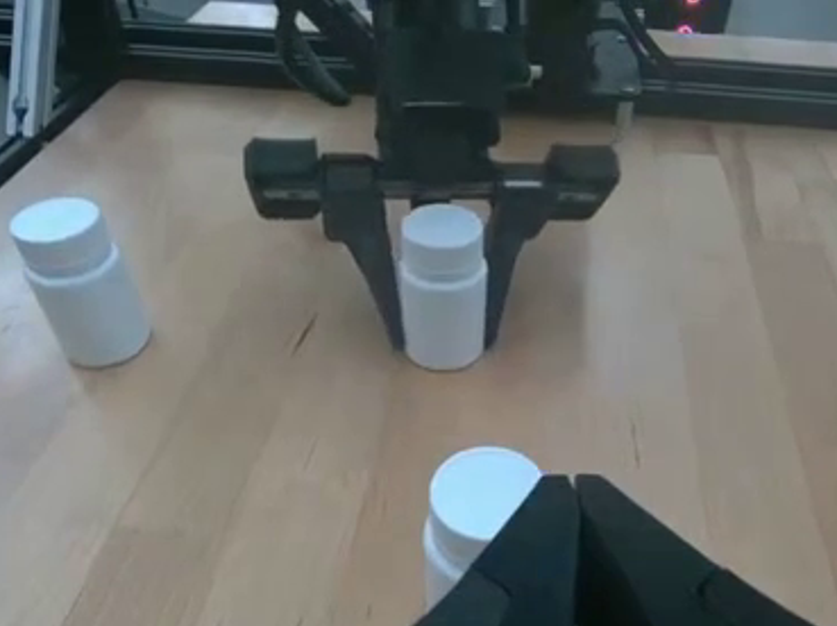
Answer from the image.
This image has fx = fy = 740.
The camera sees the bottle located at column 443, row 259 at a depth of 31.7 cm.
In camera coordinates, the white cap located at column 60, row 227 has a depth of 30.9 cm.
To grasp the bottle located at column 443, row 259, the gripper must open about 3.9 cm.
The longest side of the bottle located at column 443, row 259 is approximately 7.6 cm.
